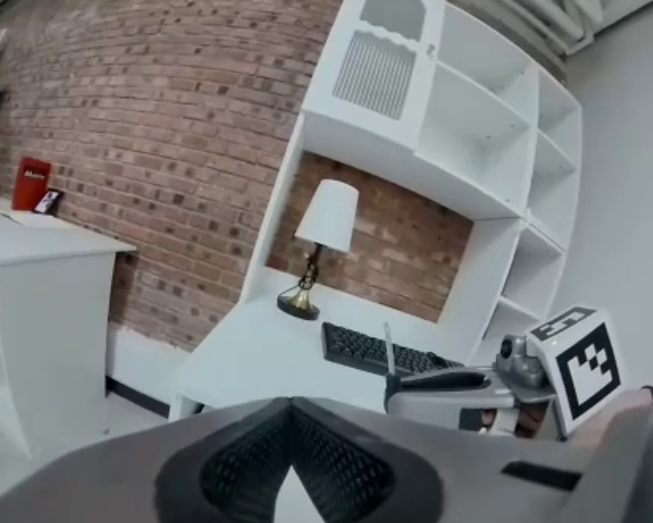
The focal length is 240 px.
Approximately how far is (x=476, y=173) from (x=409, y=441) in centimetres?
106.8

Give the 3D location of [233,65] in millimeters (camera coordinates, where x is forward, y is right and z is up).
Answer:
(791, -342, 810)

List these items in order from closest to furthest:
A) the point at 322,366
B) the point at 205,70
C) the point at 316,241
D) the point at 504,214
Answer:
the point at 322,366 < the point at 316,241 < the point at 504,214 < the point at 205,70

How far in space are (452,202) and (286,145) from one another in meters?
0.63

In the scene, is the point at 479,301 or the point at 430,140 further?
the point at 430,140

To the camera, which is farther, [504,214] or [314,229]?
[504,214]

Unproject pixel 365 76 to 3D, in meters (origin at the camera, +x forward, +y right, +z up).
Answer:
(0.556, 0.114, 0.481)

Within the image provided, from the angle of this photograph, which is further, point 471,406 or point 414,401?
point 414,401

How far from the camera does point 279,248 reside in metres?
0.88

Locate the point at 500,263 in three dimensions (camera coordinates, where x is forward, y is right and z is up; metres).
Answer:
(0.699, 0.551, 0.001)

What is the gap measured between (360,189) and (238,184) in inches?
17.96

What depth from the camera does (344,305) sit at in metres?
0.84

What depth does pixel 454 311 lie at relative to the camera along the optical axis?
0.84m

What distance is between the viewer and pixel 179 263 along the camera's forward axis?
32.91 inches

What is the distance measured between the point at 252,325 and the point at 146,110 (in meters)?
1.02

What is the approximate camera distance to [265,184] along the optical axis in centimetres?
85.6

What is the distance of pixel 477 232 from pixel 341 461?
98.1cm

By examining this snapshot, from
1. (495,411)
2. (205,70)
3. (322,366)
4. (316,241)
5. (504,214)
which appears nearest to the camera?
(495,411)

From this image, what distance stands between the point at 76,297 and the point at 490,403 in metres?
1.00

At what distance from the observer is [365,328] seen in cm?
85.2

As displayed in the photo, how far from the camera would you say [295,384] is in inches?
12.71

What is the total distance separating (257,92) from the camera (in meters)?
0.82

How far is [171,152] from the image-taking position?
0.79 meters
